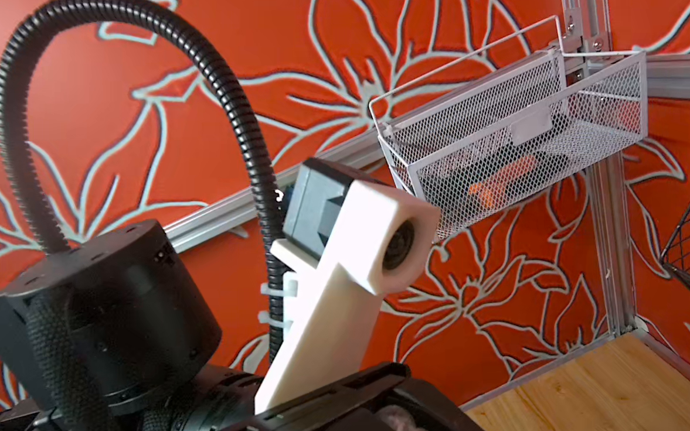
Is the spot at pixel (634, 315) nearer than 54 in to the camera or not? yes
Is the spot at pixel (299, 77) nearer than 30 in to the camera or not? yes
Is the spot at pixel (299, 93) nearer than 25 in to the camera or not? yes
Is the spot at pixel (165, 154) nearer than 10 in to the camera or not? no
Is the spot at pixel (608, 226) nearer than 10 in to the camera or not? no
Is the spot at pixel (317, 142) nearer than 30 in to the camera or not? yes
